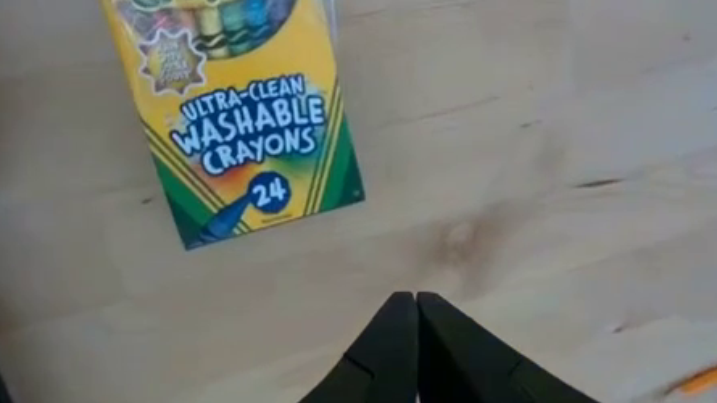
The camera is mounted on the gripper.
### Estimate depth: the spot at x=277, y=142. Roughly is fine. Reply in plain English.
Seen from the camera, the spot at x=277, y=142 lies at a depth of 7 inches.

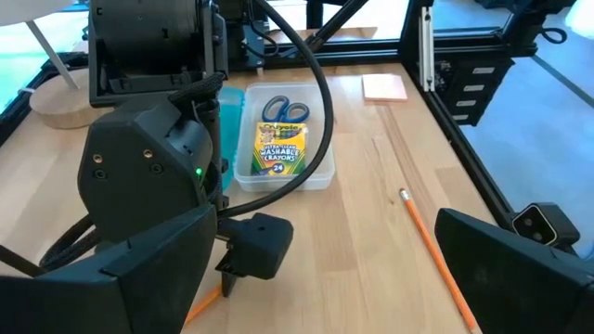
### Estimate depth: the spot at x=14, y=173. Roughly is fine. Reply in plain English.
Seen from the camera, the spot at x=14, y=173 lies at a depth of 17 inches.

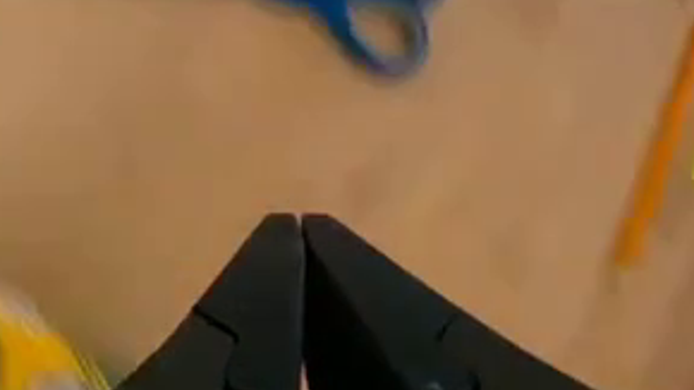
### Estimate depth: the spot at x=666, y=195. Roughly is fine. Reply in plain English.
Seen from the camera, the spot at x=666, y=195 lies at a depth of 18 inches.

